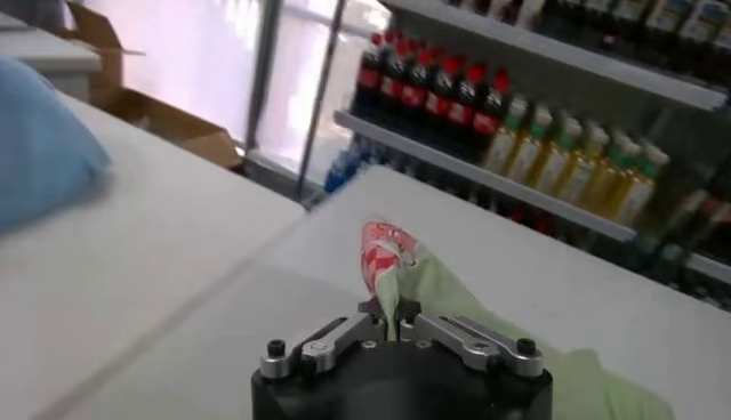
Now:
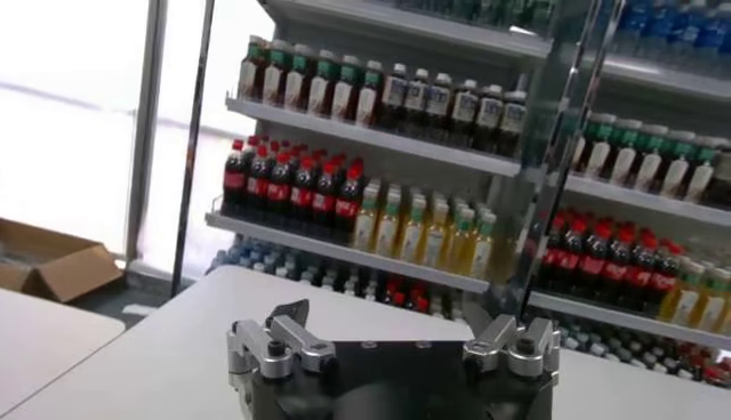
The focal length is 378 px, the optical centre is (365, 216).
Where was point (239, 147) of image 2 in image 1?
[377, 42]
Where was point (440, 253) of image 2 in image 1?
[584, 189]
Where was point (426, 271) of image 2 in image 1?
[561, 205]
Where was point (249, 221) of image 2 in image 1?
[377, 125]
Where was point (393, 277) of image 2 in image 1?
[520, 206]
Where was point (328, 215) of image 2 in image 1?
[463, 128]
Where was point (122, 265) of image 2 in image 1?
[242, 153]
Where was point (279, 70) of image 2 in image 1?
out of view
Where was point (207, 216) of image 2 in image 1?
[336, 114]
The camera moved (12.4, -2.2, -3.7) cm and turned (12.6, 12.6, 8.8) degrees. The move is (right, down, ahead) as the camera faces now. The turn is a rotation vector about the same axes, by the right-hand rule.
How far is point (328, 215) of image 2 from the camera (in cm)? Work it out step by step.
Match in image 1: (463, 128)
Lens distortion: small
With the camera's turn undone = (463, 128) rotated by (-12.6, -12.6, -8.8) degrees = (369, 207)
Shift in x = 369 - 328 = 41 px
Pixels from centre = 369 - 365 = 4 px
Depth = (focal length * move right - pixels from centre * move ahead) / shift = (378 * 12.4 - 4 * (-3.7)) / 41 = (4687.2 - (-14.8)) / 41 = 4702 / 41 = 114.7 cm
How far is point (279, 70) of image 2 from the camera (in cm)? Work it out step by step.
Match in image 1: out of view, so can't triangulate
Depth by eye: about 111.4 cm
